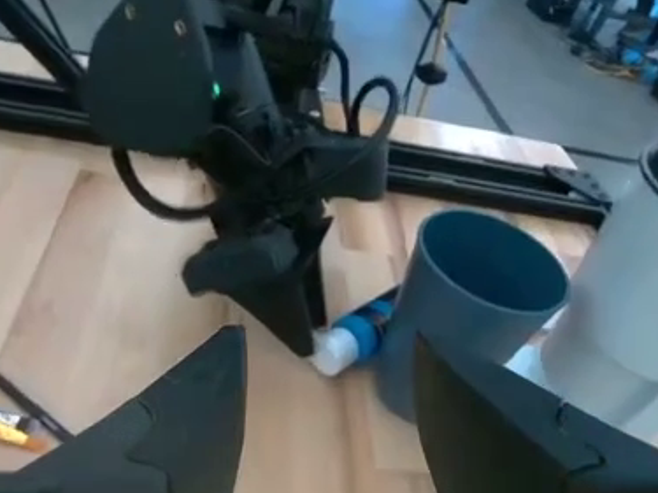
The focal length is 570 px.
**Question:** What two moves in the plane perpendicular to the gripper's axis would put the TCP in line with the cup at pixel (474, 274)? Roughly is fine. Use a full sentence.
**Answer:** To center the cup at pixel (474, 274) on the tool axis, the gripper moves 0.11m right and 0.06m down.

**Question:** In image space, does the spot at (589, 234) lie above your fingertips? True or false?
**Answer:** True.

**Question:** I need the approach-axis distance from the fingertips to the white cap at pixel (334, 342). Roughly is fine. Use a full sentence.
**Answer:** Only counting the approach direction, the white cap at pixel (334, 342) is forward of the fingertip plane by 0.23m.

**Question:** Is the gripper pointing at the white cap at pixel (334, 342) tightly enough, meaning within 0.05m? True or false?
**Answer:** false

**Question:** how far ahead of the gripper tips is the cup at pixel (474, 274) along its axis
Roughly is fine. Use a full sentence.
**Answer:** The axial distance from the jaws to the cup at pixel (474, 274) is 0.23m.

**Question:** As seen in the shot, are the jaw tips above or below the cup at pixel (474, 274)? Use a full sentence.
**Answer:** The jaw tips appear below the cup at pixel (474, 274) in the shot.

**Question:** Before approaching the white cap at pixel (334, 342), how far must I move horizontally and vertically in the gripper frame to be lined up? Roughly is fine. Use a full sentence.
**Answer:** The in-plane displacement from the gripper axis to the white cap at pixel (334, 342) amounts to 0.02m right and 0.11m down.

